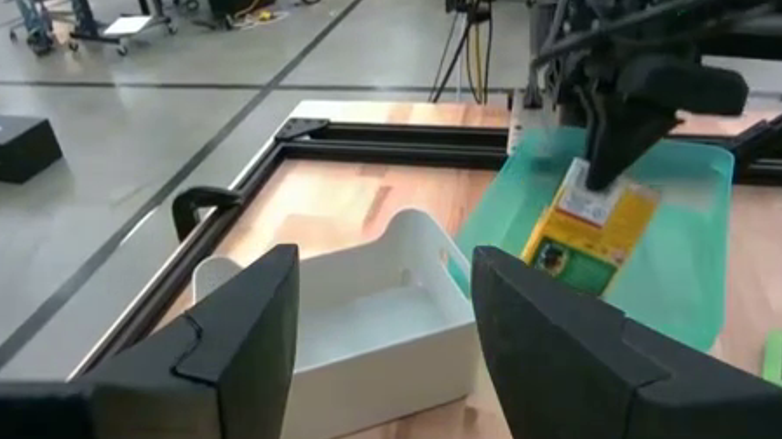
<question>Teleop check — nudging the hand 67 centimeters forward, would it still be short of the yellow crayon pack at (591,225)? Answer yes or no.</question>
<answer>No.</answer>
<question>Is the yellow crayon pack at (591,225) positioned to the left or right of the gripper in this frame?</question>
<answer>From what I can see, right.</answer>
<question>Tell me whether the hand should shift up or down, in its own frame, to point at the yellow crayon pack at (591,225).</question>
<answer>It's down.</answer>
